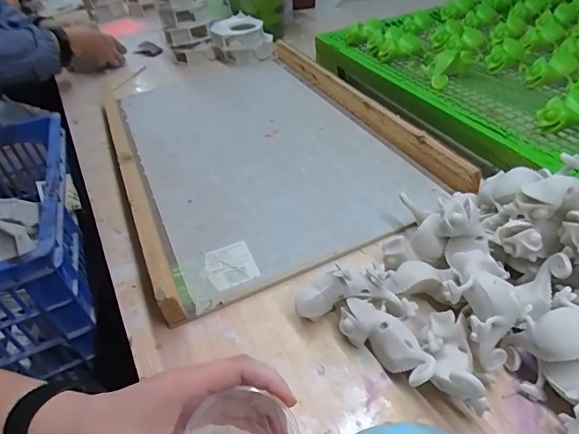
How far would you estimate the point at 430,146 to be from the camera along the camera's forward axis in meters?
0.526

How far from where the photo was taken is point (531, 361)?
1.056ft

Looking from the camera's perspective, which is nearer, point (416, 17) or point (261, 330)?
point (261, 330)

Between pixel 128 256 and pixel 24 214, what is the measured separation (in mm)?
334

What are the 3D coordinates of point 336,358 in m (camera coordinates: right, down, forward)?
(0.043, 0.130, 0.361)

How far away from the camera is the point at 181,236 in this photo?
498 millimetres

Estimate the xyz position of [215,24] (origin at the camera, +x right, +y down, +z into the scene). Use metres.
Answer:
(-0.175, -0.457, 0.934)

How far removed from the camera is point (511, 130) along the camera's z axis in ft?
1.644

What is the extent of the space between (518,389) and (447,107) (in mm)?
378

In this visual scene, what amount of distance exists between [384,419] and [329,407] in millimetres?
45

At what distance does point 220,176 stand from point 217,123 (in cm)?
15.4

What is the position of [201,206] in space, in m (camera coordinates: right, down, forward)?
(-0.120, -0.015, 0.537)

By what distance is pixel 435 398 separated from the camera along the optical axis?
0.323 metres

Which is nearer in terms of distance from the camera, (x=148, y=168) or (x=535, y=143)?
(x=535, y=143)

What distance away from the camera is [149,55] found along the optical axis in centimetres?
111.1

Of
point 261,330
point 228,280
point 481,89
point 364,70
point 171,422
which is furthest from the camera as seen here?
point 364,70

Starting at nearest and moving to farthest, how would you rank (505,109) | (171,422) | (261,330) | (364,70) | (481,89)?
(171,422) < (261,330) < (505,109) < (481,89) < (364,70)

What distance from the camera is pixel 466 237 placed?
1.235ft

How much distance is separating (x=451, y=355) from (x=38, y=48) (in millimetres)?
1006

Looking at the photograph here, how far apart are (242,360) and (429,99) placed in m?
0.484

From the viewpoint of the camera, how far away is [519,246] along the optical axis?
0.349m

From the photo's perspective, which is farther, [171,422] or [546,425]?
[546,425]

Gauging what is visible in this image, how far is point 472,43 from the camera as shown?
710 mm
